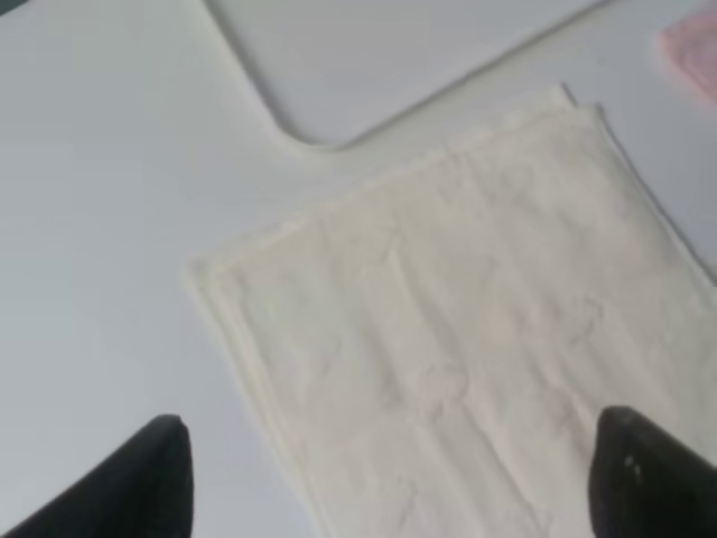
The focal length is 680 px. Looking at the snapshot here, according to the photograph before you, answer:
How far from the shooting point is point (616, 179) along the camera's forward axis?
0.40 meters

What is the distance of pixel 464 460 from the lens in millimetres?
353

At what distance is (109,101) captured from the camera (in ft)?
1.46

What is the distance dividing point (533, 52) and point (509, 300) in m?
0.17

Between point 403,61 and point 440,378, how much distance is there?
0.685 feet

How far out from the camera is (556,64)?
436mm

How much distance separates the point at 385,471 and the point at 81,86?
0.31 m

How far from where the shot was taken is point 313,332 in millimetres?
386

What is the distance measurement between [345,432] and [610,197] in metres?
0.20

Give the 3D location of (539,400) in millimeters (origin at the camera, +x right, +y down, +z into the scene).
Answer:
(96, 71, 360)

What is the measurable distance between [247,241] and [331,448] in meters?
0.13

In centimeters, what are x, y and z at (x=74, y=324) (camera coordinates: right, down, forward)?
(-16.7, 3.4, 40.5)

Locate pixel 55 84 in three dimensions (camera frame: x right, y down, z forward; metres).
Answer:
(-0.198, -0.119, 0.451)

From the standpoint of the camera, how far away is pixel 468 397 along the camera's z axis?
36.2 cm

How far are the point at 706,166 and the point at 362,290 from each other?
21.7cm

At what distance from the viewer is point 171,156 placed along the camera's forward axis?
0.43 metres

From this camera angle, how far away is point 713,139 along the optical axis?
41.3cm

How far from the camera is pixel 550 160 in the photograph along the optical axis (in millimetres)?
402
